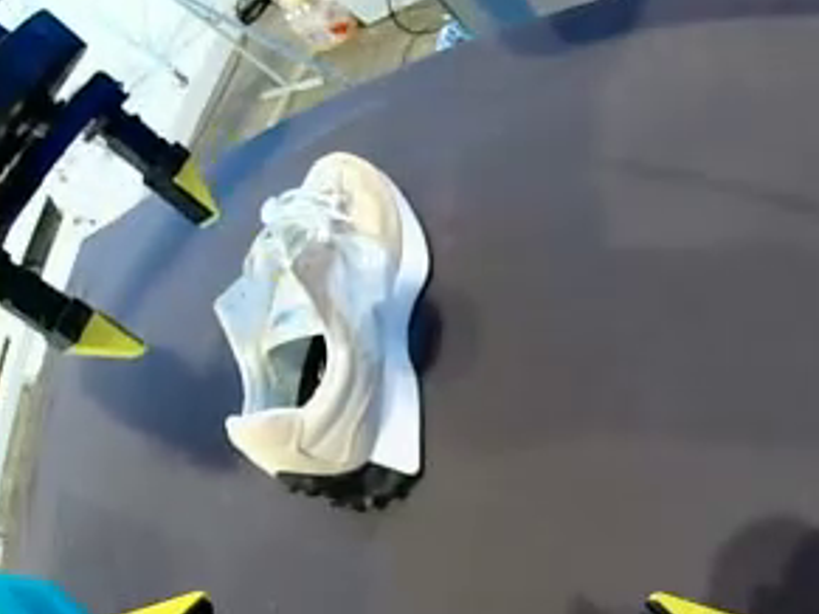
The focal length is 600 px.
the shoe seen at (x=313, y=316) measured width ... 5 in
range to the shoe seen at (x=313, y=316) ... 15 in
